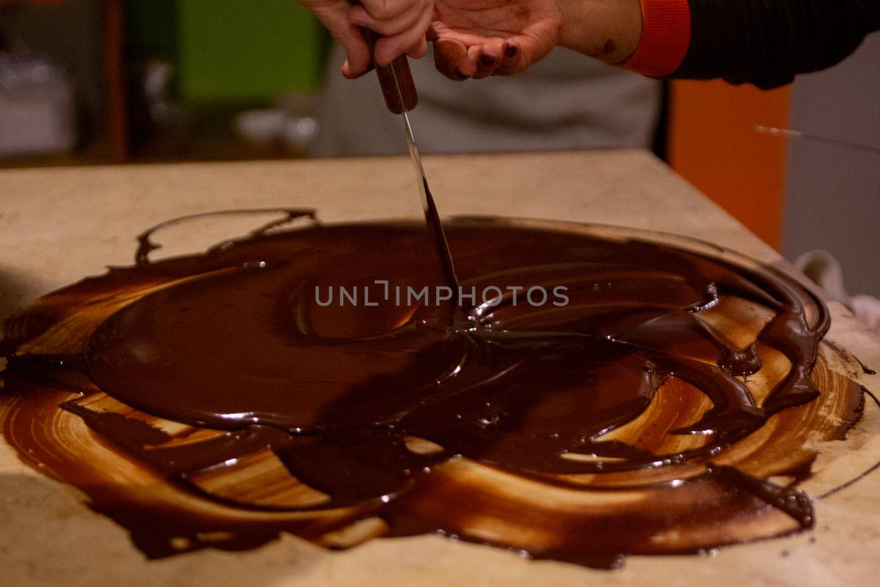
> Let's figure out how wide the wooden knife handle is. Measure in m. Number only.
0.028
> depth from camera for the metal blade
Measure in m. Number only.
1.224
